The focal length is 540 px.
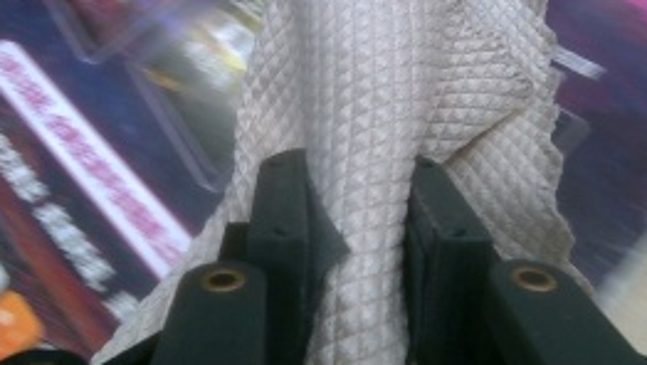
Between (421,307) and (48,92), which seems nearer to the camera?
(421,307)

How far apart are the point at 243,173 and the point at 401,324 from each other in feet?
0.133

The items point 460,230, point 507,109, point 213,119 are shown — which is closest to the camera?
point 460,230

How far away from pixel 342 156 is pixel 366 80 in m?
0.012

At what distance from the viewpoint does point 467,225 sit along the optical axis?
71 mm

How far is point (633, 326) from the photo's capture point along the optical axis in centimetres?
11.4

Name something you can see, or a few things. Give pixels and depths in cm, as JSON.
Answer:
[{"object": "beige waffle-textured cloth", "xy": [376, 85], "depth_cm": 7.9}]

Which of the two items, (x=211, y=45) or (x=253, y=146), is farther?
(x=211, y=45)

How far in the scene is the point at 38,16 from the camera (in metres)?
0.134

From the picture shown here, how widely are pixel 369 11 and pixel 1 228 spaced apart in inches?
3.57

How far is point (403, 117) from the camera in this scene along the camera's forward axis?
80mm

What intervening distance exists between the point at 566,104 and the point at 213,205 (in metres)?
0.083

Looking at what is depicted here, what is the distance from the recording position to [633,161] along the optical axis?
12.1cm

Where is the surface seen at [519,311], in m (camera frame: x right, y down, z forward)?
(0.021, 0.014, 0.060)

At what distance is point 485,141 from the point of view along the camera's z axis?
97 mm

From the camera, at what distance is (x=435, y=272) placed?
6.9 cm

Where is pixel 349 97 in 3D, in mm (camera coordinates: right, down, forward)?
(4, -13, 79)

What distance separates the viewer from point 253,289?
0.204 feet
